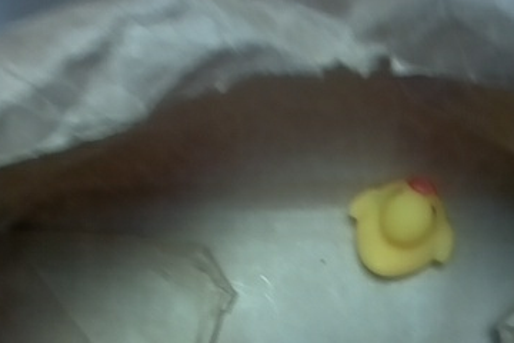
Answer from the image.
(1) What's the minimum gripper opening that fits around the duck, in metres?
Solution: 0.033
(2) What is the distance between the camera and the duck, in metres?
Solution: 0.162
